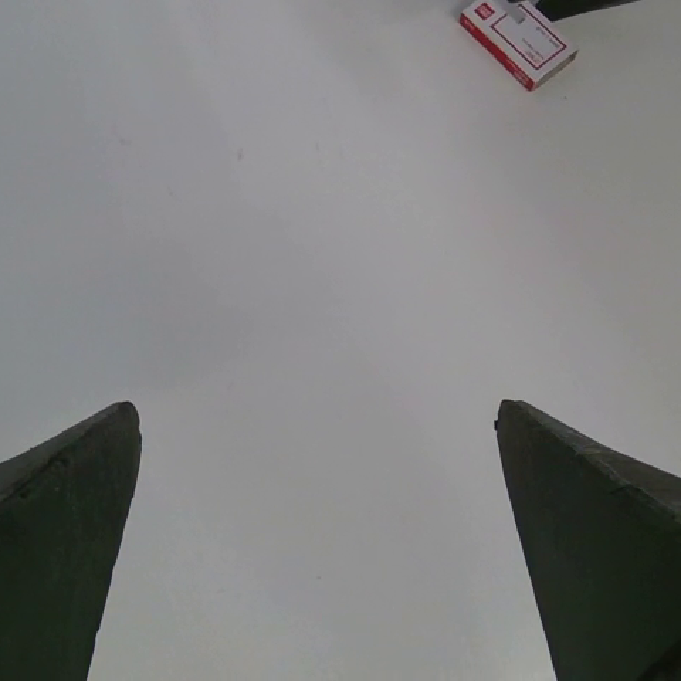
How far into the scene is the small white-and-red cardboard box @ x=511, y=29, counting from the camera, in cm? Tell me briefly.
39.3 centimeters, roughly.

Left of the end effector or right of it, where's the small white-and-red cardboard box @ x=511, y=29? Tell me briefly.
From what I can see, right.

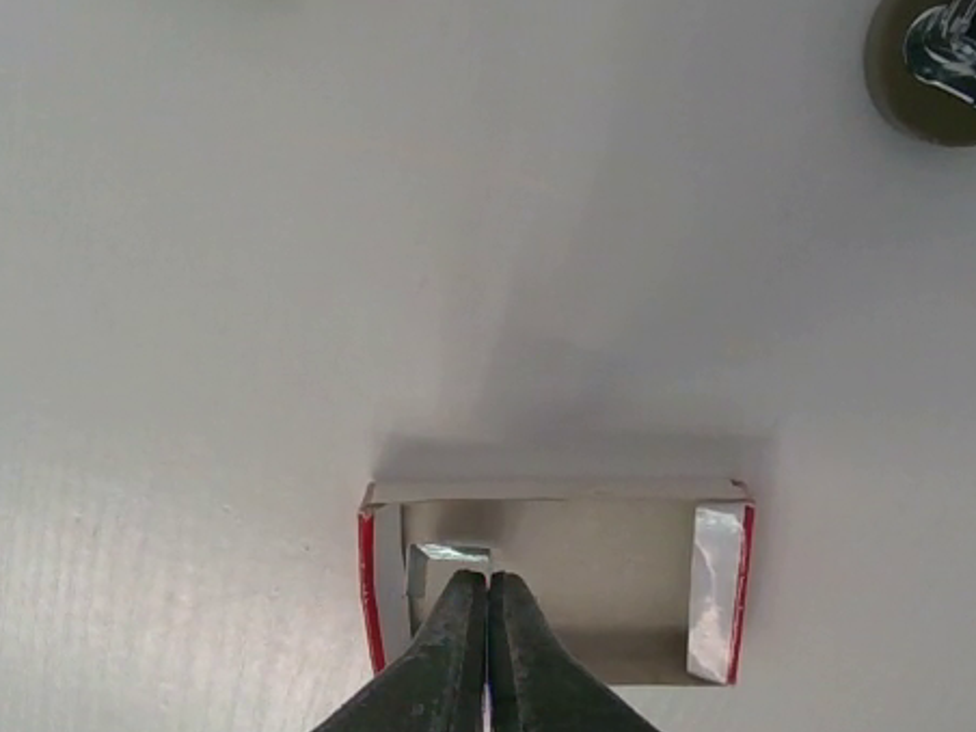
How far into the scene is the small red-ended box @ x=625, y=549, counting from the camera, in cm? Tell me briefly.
16.9 centimeters, roughly.

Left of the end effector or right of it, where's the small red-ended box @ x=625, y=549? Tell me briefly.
From what I can see, right.

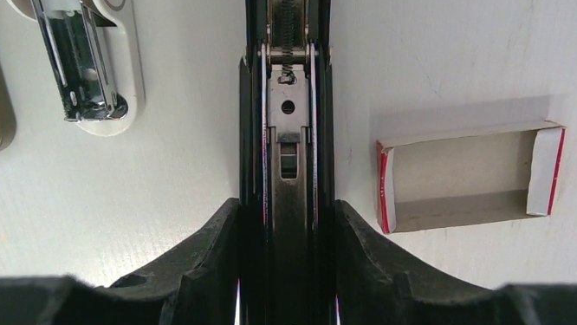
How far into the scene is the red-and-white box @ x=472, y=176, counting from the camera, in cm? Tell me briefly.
15.1 centimeters, roughly.

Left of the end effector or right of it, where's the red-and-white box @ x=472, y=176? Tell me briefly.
From what I can see, right.

